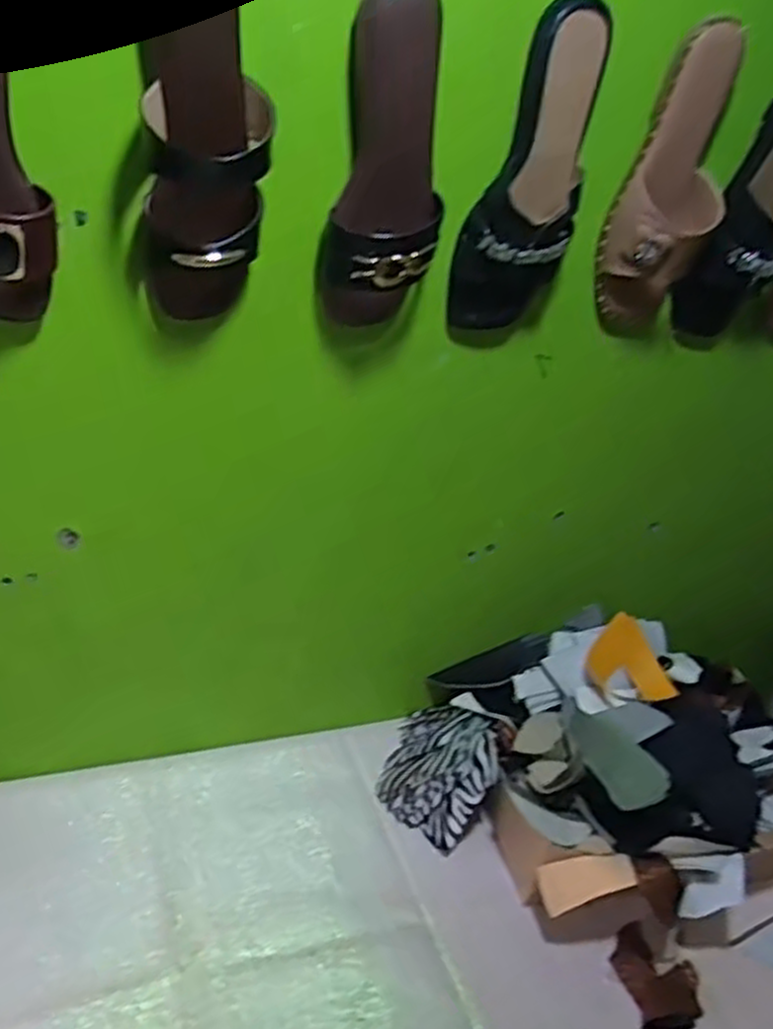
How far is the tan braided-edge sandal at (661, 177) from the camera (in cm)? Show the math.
Opposite edges: (741, 24), (610, 336)
True span ≈ 29.5 cm
Apparent span = √((741 − 610)² + (336 − 24)²) = 338 px
Focal length ≈ 790 px
Distance = focal length × true span / apparent span = 790 × 29.5 / 338 = 68.9 cm
